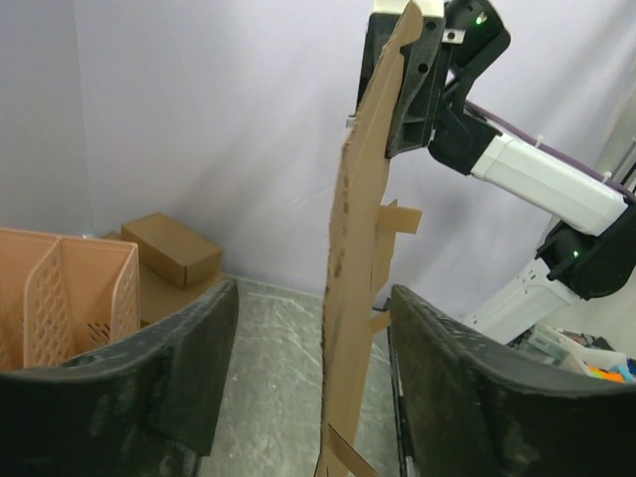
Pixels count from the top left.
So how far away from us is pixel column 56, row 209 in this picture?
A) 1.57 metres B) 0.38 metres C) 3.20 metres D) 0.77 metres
D)

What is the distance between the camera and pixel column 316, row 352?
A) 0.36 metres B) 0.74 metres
B)

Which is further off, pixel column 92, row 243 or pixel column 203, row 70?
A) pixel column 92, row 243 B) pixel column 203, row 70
B)

